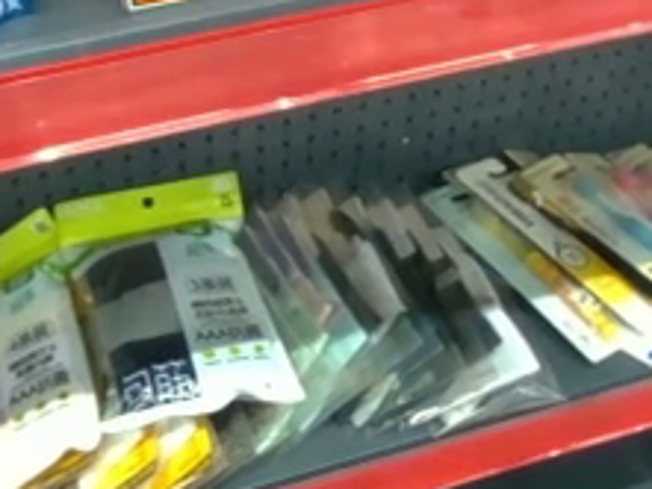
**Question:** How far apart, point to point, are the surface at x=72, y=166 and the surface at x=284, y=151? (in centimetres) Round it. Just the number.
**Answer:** 18

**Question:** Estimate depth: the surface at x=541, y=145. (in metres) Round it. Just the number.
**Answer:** 0.97

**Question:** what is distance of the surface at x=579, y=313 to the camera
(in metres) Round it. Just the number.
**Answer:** 0.81

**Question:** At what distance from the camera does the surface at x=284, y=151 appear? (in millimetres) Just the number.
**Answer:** 851

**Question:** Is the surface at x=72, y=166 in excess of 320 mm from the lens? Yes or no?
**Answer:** yes

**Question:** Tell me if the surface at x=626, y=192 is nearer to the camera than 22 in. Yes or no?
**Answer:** no

